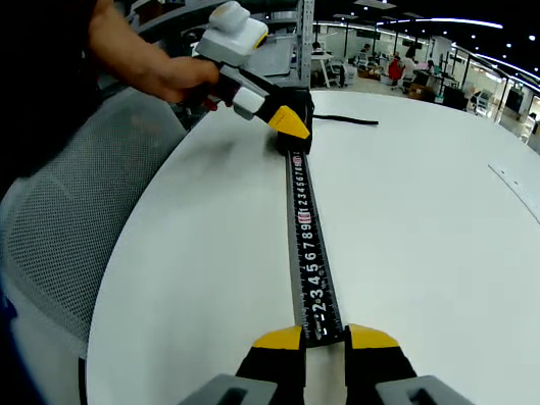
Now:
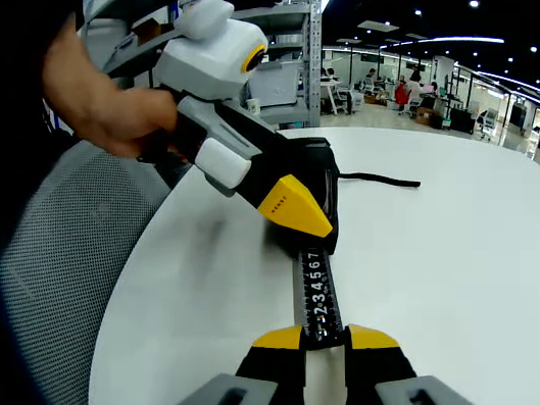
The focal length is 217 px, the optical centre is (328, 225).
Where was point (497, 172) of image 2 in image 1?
[459, 129]
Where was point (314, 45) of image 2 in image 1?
[307, 22]
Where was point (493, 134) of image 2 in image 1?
[488, 115]
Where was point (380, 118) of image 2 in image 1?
[372, 92]
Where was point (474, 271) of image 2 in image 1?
[410, 172]
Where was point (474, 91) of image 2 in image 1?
[470, 72]
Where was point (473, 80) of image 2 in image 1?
[470, 61]
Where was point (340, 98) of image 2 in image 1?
[333, 71]
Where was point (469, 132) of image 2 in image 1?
[461, 109]
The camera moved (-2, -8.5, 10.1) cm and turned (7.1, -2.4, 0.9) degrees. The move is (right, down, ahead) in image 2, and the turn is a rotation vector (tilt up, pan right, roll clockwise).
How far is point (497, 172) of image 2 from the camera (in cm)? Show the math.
Match in image 1: (459, 129)
Lens distortion: too large to triangulate
Depth by eye ≈ 37.7 cm
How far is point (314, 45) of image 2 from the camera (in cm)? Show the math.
Match in image 1: (307, 22)
Lens distortion: too large to triangulate
Depth by eye ≈ 67.9 cm
